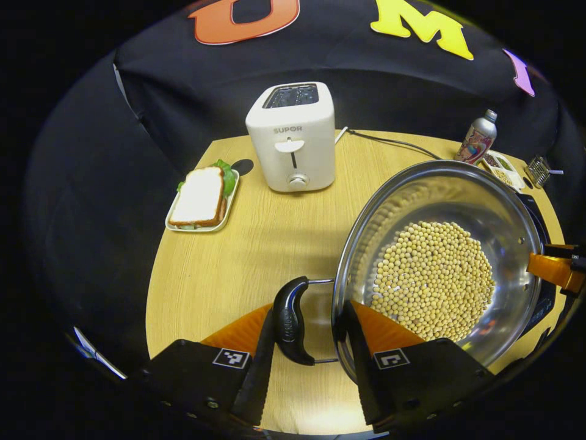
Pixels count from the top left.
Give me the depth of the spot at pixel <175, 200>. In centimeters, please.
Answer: Approximately 32.2 cm.
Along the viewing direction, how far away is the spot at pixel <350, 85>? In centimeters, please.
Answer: Approximately 37.1 cm.
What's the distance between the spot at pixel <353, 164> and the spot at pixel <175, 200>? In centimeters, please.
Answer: Approximately 35.1 cm.
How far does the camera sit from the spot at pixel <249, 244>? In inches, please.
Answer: Approximately 11.2 in.
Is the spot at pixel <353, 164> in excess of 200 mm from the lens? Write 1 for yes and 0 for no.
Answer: 1
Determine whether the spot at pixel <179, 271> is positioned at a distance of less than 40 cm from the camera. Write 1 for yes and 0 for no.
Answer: 1
